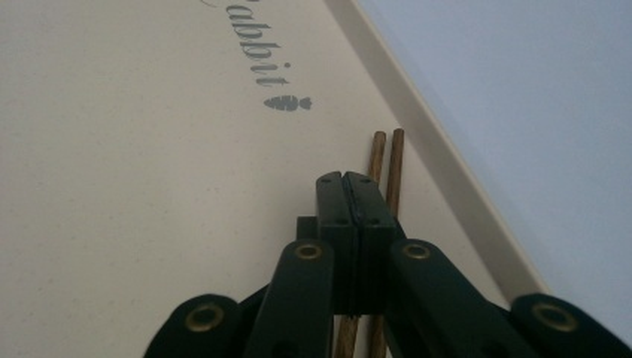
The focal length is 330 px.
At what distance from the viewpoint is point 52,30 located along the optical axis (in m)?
0.15

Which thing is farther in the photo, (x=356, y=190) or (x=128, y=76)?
(x=128, y=76)

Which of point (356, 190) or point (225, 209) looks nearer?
point (356, 190)

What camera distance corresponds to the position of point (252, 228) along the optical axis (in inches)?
4.62

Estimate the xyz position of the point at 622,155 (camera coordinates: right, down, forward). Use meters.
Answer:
(0.134, -0.010, 0.140)

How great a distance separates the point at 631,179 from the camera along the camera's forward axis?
136 mm

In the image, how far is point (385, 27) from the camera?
166mm

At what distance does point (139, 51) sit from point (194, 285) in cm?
11.1

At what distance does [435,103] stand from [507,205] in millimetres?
53

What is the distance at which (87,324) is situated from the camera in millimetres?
103

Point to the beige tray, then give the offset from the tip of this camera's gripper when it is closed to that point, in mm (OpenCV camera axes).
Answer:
[134,185], offset (-77, -4, 10)

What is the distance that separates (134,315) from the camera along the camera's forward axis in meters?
0.10

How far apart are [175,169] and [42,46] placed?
0.308 ft

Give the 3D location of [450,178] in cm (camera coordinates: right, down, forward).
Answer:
(5.1, 0.0, 12.2)

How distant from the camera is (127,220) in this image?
4.60 inches

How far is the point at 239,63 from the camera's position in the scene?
14.8 cm

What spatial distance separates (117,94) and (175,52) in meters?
0.03

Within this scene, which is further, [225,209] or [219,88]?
[219,88]
